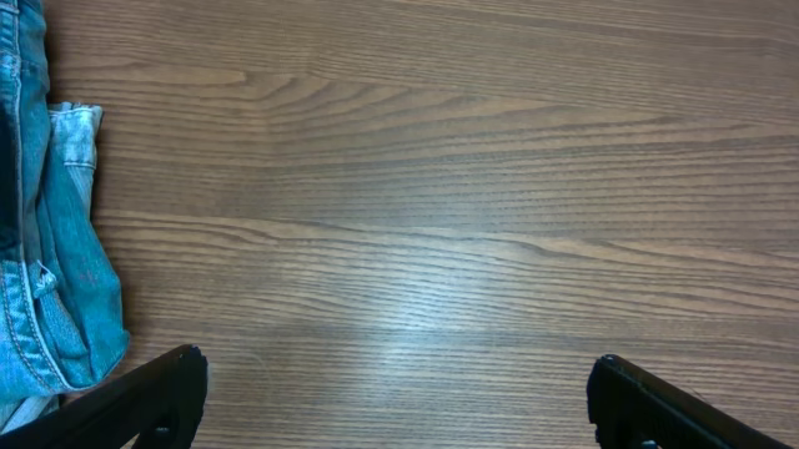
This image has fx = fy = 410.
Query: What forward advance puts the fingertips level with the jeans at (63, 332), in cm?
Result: 8.6
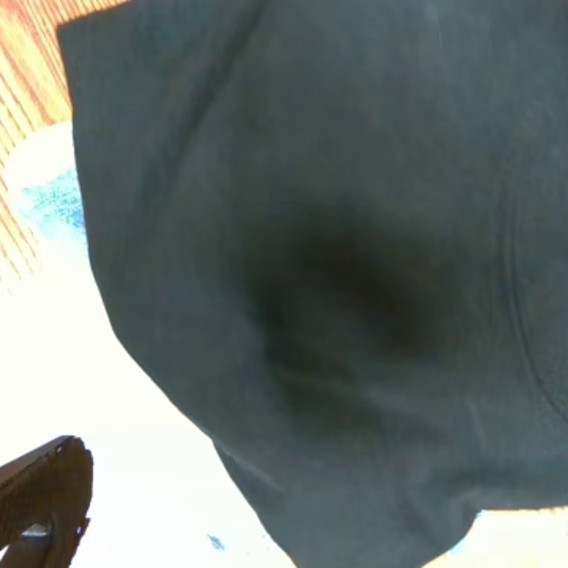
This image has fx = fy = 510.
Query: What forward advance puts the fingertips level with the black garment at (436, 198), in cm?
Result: 9.0
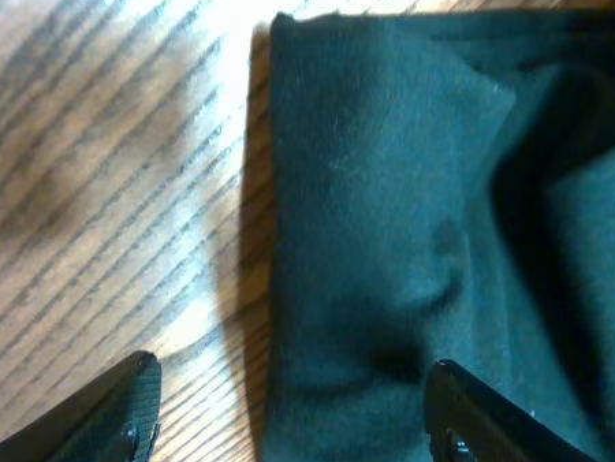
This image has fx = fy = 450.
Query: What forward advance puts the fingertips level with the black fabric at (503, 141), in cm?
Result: 5.9
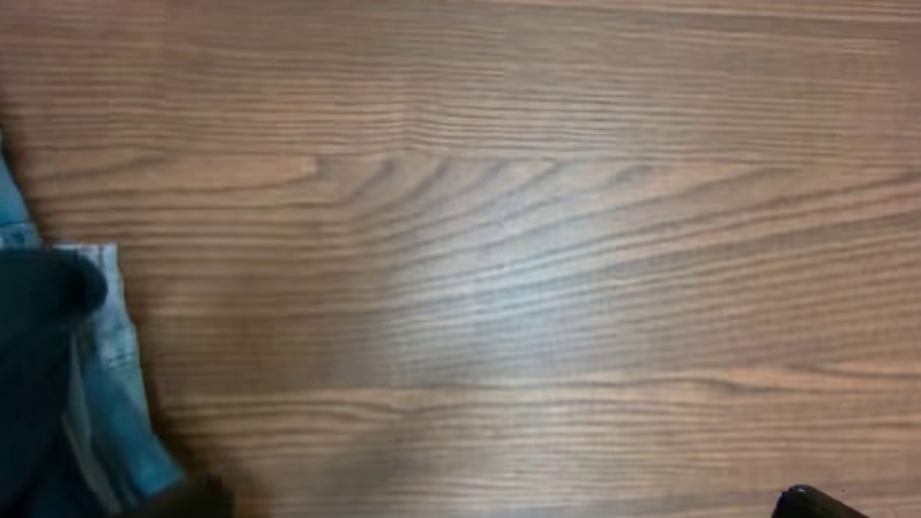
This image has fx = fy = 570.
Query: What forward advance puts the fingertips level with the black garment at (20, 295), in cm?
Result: 6.6
